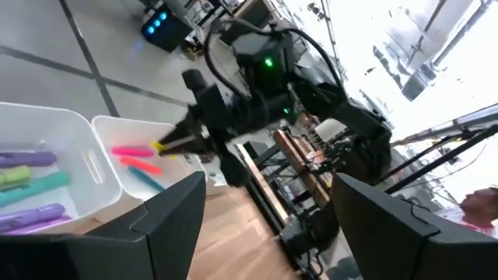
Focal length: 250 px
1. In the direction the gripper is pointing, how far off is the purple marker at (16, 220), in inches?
About 4.7 in along the axis.
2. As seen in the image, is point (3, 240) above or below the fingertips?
In the image, point (3, 240) is below the fingertips.
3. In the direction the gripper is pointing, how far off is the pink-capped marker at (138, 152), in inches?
About 13.8 in along the axis.
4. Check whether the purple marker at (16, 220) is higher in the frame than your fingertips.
No.
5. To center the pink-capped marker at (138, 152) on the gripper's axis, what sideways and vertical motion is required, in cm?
Shift 22.7 cm to the left and 12.8 cm down.
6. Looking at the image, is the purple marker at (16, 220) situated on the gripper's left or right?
It's left for the purple marker at (16, 220).
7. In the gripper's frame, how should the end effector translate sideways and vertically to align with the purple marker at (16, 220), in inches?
To line the gripper up with the purple marker at (16, 220) in its own frame, it should move 10.0 in to the left and 4.3 in down.
